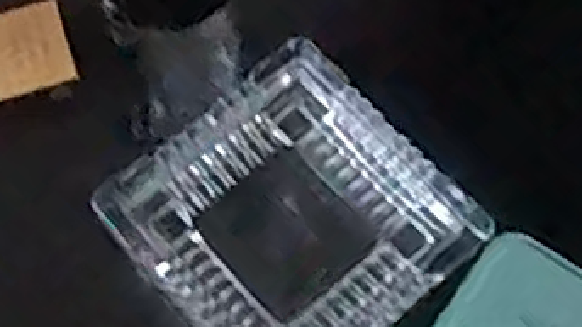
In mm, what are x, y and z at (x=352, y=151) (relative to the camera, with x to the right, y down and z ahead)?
(33, -7, 541)

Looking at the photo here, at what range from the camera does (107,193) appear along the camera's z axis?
1.664 feet

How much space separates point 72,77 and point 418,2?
11.61 inches

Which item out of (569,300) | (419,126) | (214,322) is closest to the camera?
(569,300)

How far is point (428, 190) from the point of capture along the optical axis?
0.52 metres

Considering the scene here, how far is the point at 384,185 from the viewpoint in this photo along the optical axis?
1.753ft

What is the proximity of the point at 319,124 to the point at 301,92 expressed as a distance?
0.02 m

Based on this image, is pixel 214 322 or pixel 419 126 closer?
pixel 214 322

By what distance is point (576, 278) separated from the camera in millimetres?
385

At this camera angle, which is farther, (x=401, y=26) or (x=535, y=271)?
(x=401, y=26)

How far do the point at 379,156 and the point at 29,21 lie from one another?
21.2 cm

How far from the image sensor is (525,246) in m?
0.39

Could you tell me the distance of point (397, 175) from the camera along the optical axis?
1.737 feet

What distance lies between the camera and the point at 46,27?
55.2 cm

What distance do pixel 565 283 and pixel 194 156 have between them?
217 millimetres

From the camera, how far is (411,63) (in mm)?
733

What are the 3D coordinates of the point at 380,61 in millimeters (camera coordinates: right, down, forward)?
(67, -76, 734)

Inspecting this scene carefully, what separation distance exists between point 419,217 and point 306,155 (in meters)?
0.07

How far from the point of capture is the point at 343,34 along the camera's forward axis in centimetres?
73.0

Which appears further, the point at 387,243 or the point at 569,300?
the point at 387,243

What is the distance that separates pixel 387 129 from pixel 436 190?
4.3cm

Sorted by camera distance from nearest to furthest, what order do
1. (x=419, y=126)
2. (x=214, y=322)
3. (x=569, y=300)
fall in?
1. (x=569, y=300)
2. (x=214, y=322)
3. (x=419, y=126)

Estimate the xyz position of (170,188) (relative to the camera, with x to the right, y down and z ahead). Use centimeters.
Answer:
(-6.5, 1.4, 52.7)
